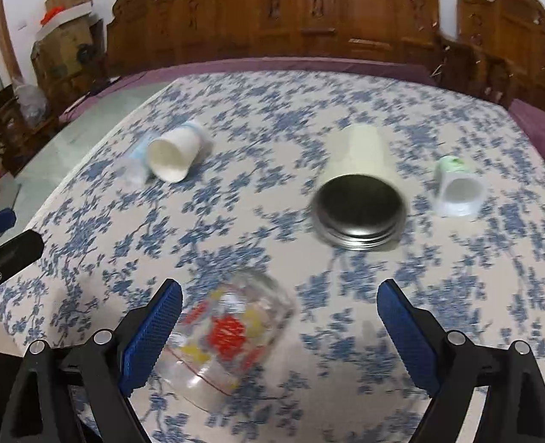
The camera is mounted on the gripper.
depth check: the point at (112, 246) vs the point at (359, 55), which is farther
the point at (359, 55)

depth check: the point at (76, 169) vs the point at (163, 269), which is farther
the point at (76, 169)

depth check: the point at (296, 30) vs the point at (343, 187), which is farther
the point at (296, 30)

need distance the point at (112, 246) to the point at (359, 55)
Use meters. No need to be exact.
1.26 m

dist the point at (296, 30) to the point at (392, 352), in meters? No need to be exact.
1.36 m

